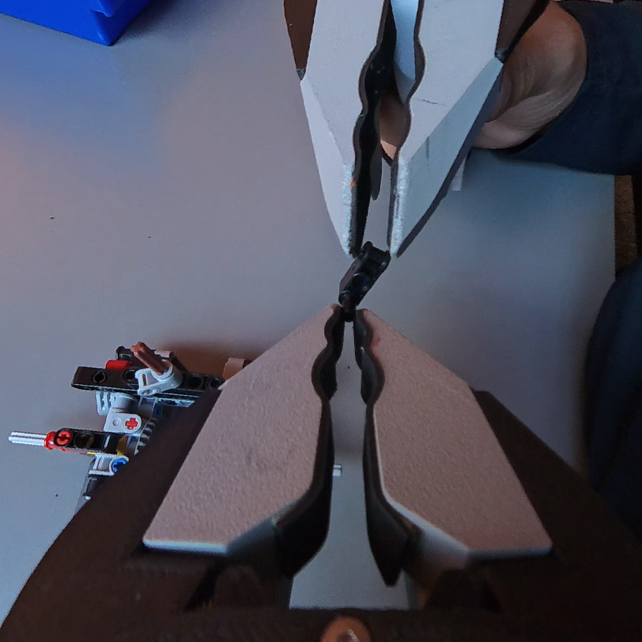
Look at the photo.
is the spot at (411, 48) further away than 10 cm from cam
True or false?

True.

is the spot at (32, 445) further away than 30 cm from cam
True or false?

False.

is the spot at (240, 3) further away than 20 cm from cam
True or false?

True.

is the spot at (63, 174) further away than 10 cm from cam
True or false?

True.

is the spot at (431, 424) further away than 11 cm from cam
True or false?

False.

